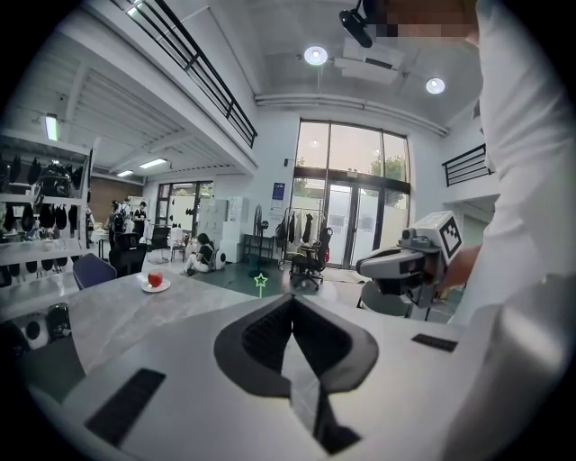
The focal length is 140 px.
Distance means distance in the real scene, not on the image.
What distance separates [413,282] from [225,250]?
11.507ft

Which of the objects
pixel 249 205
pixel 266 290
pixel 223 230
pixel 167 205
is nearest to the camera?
pixel 266 290

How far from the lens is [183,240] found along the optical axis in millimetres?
3791

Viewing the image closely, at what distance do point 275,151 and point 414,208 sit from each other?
168.47 inches

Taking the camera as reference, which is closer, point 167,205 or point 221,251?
point 221,251

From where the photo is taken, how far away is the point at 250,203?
363.4cm

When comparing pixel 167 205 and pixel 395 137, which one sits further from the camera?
pixel 167 205

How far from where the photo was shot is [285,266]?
347.9 centimetres

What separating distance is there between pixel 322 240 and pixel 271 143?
3.095 metres

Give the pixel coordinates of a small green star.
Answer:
(262, 282)

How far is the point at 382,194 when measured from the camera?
3399 mm

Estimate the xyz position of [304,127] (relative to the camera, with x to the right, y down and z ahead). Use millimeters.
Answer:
(435, -3121, 3578)

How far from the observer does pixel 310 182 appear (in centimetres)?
364.2

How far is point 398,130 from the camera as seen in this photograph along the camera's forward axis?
3.026m

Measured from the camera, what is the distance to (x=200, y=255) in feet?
8.227

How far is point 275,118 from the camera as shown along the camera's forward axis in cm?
348.7

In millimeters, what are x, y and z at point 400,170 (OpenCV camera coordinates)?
(3378, -1806, 3302)

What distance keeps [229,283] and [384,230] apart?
405.6 cm
